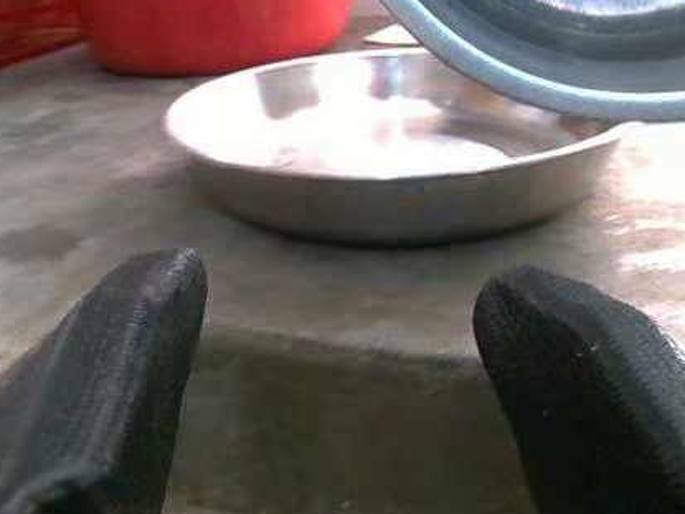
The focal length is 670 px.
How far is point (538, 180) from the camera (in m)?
0.210
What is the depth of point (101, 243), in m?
0.242
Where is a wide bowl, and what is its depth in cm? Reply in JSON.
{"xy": [375, 147], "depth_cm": 30.3}
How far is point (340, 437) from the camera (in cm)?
19.1
